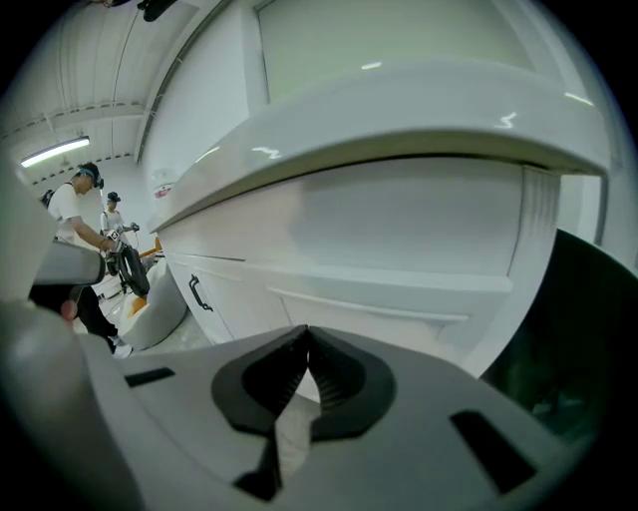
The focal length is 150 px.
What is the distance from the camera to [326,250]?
136 millimetres

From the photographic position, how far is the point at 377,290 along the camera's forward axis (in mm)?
119

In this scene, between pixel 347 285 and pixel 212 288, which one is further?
pixel 212 288

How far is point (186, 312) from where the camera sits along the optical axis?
3.611 feet

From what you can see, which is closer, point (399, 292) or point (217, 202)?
point (399, 292)

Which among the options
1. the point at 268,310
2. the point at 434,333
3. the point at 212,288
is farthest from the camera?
the point at 212,288

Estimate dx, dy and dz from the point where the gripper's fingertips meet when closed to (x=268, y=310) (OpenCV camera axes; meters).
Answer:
(-0.067, 0.037, 0.125)

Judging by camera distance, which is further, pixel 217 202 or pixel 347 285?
pixel 217 202

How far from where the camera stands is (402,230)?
100 mm

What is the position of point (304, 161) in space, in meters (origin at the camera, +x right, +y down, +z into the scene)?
(-0.006, -0.061, 0.088)

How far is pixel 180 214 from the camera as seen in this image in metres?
0.204

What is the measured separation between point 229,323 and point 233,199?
36.1cm

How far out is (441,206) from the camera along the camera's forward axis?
0.081 m

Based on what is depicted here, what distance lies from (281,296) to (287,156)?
0.165 m

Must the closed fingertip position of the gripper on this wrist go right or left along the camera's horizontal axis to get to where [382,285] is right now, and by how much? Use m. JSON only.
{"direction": "right", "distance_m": 0.062}

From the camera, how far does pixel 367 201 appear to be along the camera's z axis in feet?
0.340

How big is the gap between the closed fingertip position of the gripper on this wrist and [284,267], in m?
0.075

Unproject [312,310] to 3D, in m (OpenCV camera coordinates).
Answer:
(-0.002, 0.068, 0.180)

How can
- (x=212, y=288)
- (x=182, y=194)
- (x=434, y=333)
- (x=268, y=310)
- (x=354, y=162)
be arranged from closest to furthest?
(x=354, y=162), (x=434, y=333), (x=182, y=194), (x=268, y=310), (x=212, y=288)

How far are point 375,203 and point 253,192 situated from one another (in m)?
0.122

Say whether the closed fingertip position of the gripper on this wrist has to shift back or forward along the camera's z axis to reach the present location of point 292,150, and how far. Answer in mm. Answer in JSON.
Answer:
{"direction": "back", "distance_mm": 29}

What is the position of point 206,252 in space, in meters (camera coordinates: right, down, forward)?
(-0.210, -0.007, 0.259)

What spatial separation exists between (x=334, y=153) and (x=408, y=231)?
73 millimetres

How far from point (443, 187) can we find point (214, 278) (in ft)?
1.254

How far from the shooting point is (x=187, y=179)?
0.137 metres

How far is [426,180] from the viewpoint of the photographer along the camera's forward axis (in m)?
0.079

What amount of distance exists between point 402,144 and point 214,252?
29.1 cm
